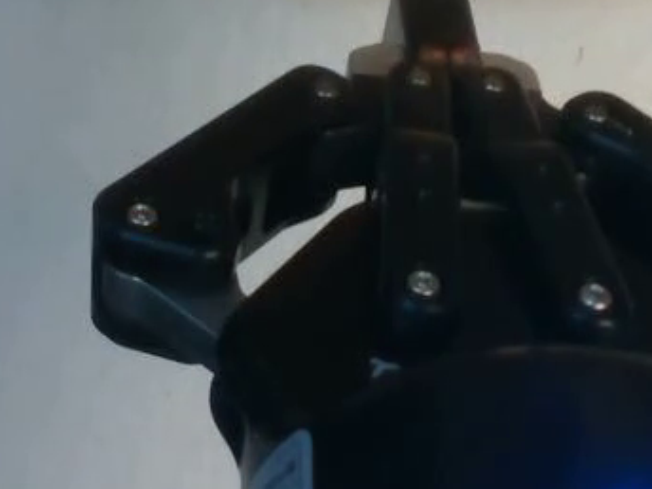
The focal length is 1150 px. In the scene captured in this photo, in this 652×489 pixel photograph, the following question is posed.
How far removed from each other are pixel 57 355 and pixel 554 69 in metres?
0.215

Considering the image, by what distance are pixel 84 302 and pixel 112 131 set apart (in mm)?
71

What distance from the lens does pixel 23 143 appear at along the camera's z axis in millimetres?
407

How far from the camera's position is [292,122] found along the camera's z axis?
17.4 cm

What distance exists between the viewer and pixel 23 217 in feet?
1.376

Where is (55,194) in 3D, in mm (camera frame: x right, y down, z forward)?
(-99, -18, 416)

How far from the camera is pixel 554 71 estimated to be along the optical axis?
0.407 metres

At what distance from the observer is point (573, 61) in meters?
0.406

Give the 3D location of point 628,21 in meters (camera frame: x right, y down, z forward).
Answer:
(0.103, -0.076, 0.401)

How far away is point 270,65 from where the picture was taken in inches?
15.73

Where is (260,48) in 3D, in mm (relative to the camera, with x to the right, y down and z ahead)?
(-23, -68, 397)

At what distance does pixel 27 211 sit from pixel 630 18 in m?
0.224

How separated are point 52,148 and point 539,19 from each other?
177mm

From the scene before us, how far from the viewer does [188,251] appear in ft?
0.501

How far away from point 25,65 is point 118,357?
12.1cm

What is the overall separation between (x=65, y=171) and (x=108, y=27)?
5.7 centimetres

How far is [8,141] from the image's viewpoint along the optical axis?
0.406 meters

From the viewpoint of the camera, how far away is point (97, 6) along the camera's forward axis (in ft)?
1.271
